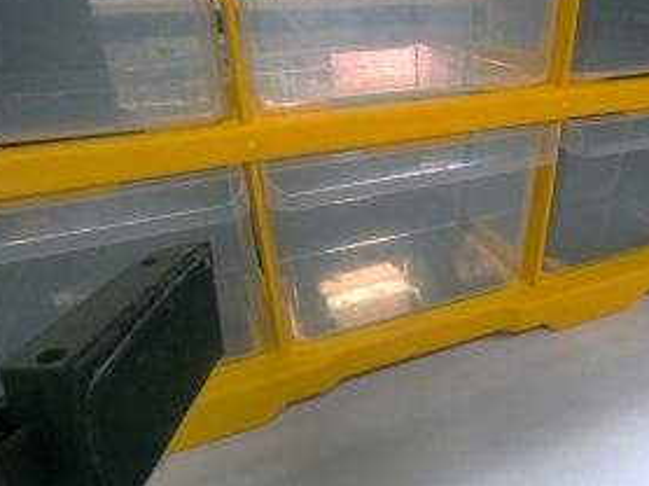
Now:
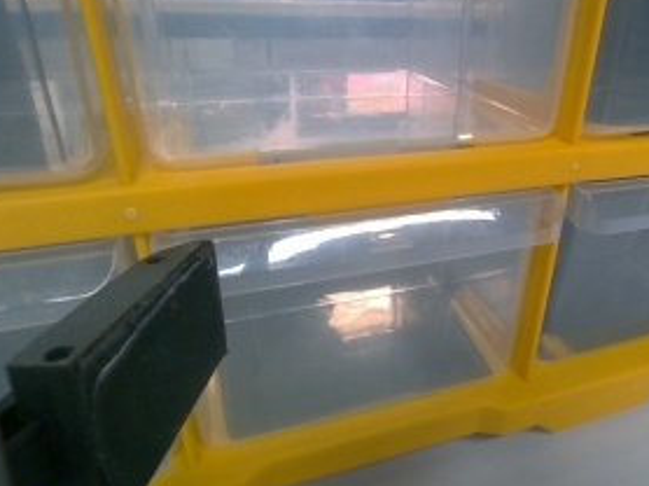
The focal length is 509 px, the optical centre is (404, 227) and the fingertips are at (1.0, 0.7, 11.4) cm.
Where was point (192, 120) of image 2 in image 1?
[285, 80]
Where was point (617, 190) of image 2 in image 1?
[599, 123]
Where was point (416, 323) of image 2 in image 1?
[443, 251]
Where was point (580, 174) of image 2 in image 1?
[569, 110]
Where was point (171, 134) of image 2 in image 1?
[272, 90]
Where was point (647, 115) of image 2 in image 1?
[619, 64]
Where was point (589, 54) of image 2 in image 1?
[571, 17]
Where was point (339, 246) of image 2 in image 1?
[390, 170]
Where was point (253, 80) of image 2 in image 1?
[314, 55]
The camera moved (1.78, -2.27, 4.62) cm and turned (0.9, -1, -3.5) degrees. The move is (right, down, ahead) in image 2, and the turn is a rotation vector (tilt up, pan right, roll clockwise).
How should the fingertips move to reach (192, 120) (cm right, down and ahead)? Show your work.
In image 1: (285, 80)
Lens distortion: small
With the camera's turn undone = (285, 80) rotated by (-0.9, 1, 3.5) degrees = (304, 83)
Disparity in x = 304 − 192 = 112 px
Pixels from centre = 304 − 404 = -100 px
Depth = (focal length × move right − pixels from centre × move ahead) ÷ disparity = (509 × 1.78 − (-100) × 4.62) ÷ 112 = (906.02 − (-462)) ÷ 112 = 1368.02 ÷ 112 = 12.2 cm
Right of the camera = (x − centre x) × depth ÷ focal length = (192 − 404) × 12.2 ÷ 509 = -5.1 cm
Down from the camera = (y − centre y) × depth ÷ focal length = (120 − 227) × 12.2 ÷ 509 = -2.6 cm
From the fingertips = (right, down, depth) − fingertips = (-5.1, -2.6, 12.2) − (1.0, 0.7, 11.4) = (-6.1, -3.3, 0.8) cm
Between the fingers? no
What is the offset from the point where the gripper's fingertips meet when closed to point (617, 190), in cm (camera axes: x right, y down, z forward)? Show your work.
In image 1: (599, 123)
Lens distortion: small
With the camera's turn undone = (599, 123) rotated by (-0.9, 1, 3.5) degrees = (614, 143)
Disparity in y = 143 − 190 = -47 px
Pixels from centre = 143 − 227 = -84 px
Depth = (focal length × move down − pixels from centre × move ahead) ÷ disparity = (509 × (-2.27) − (-84) × 4.62) ÷ (-47) = (-1155.43 − (-388.08)) ÷ (-47) = -767.35 ÷ (-47) = 16.3 cm
Right of the camera = (x − centre x) × depth ÷ focal length = (617 − 404) × 16.3 ÷ 509 = 6.8 cm
Down from the camera = (y − centre y) × depth ÷ focal length = (190 − 227) × 16.3 ÷ 509 = -1.2 cm
From the fingertips = (right, down, depth) − fingertips = (6.8, -1.2, 16.3) − (1.0, 0.7, 11.4) = (5.8, -1.9, 4.9) cm
Between the fingers? no
